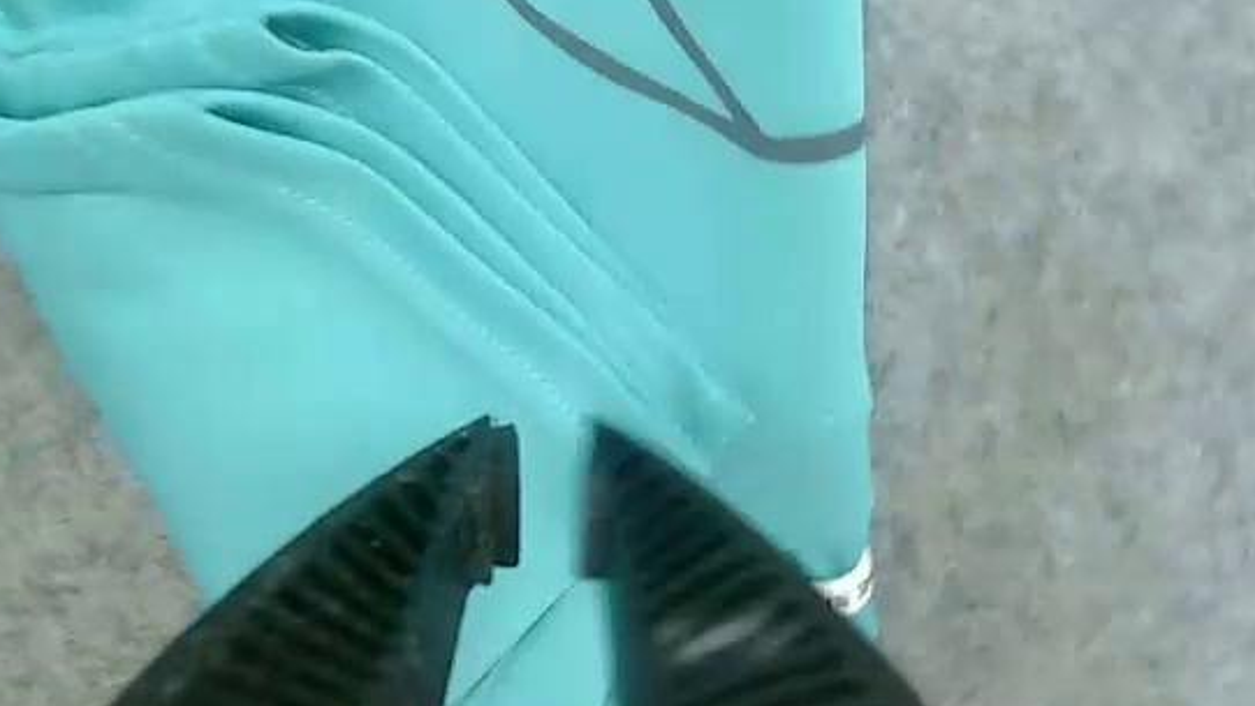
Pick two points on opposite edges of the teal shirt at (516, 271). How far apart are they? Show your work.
Actual span ~ 13.2 cm
Edge pixels: (21, 271), (862, 271)
Apparent span = 862 - 21 = 841 px
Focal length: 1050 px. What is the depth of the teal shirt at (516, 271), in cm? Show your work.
Depth = focal length * actual span / apparent span = 1050 * 13.2 / 841 = 16.5 cm
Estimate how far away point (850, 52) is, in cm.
15.8
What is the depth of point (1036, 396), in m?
0.194
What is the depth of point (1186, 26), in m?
0.166
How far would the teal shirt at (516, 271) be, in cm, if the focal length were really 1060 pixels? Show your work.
Depth = focal length * actual span / apparent span = 1060 * 13.2 / 841 = 16.6 cm
